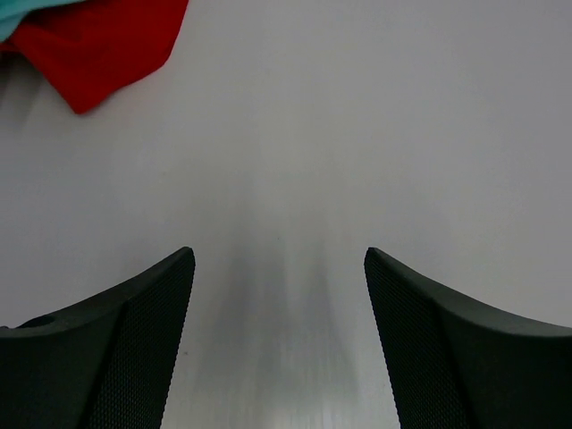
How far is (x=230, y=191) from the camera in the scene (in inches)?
8.63

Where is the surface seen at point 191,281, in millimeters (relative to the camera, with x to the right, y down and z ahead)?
(-40, 27, 146)

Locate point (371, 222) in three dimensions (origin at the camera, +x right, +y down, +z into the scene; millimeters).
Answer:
(53, 4, 219)

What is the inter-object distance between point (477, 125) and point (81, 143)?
0.890ft

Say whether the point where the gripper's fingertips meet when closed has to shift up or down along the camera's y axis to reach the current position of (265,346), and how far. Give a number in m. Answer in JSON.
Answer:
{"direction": "down", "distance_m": 0.052}

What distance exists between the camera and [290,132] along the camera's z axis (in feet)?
0.78

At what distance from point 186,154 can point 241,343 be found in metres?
0.12

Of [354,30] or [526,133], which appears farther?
[354,30]

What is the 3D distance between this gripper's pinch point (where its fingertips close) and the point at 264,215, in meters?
0.07

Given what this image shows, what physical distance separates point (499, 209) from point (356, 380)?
14.5 cm

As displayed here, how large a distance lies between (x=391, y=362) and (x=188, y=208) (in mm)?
145

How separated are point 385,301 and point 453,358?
0.05m

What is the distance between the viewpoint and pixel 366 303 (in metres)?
0.20

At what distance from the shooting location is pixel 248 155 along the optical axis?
0.23 meters

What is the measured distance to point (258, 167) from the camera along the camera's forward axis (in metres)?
0.23

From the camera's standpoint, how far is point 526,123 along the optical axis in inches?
10.07

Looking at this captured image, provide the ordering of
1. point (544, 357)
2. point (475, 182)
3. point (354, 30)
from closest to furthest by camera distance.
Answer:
1. point (544, 357)
2. point (475, 182)
3. point (354, 30)

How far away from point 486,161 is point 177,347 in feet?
0.75

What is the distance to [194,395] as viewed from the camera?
0.588 feet

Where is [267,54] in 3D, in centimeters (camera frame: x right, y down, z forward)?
(-1.4, -12.0, 25.9)

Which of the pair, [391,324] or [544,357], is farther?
[391,324]

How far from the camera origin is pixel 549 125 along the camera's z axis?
0.842ft

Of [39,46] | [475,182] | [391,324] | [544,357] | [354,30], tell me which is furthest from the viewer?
[354,30]

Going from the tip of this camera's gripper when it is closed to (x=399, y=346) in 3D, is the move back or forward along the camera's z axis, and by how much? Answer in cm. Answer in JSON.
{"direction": "back", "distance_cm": 3.7}

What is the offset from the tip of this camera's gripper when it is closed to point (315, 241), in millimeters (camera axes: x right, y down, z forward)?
(21, -3, 63)

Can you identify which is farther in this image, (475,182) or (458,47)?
(458,47)

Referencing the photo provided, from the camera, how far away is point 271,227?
0.21 metres
